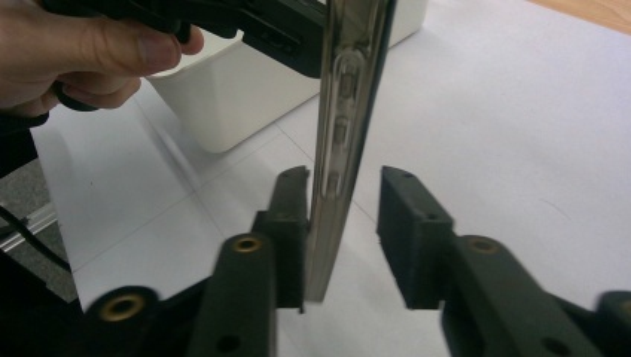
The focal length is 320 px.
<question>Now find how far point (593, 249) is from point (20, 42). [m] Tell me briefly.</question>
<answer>I'd say 0.313m.</answer>
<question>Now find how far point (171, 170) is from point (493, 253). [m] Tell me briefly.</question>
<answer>I'd say 0.274m.</answer>
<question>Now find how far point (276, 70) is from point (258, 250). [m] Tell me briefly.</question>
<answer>I'd say 0.210m.</answer>
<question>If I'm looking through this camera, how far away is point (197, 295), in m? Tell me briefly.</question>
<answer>Roughly 0.069m.</answer>
